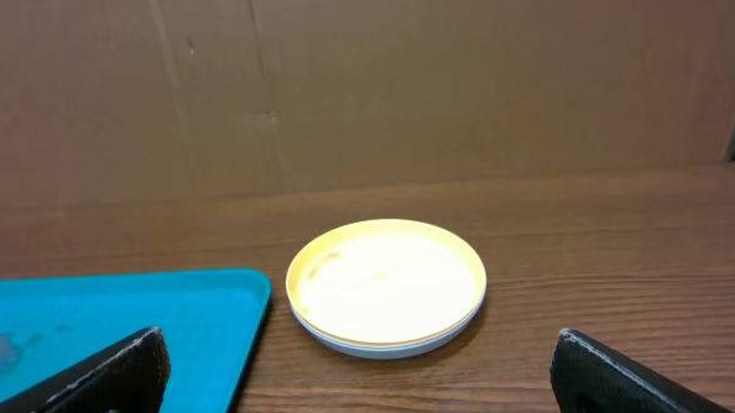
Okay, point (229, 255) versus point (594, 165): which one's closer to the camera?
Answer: Point (229, 255).
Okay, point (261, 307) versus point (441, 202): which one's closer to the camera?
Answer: Point (261, 307).
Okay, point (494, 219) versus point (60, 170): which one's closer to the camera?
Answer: Point (494, 219).
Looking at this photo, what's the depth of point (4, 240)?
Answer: About 587 millimetres.
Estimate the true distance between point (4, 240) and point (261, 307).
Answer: About 497 millimetres.
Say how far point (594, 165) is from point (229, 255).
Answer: About 542 millimetres.
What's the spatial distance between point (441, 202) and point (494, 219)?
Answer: About 84 millimetres.
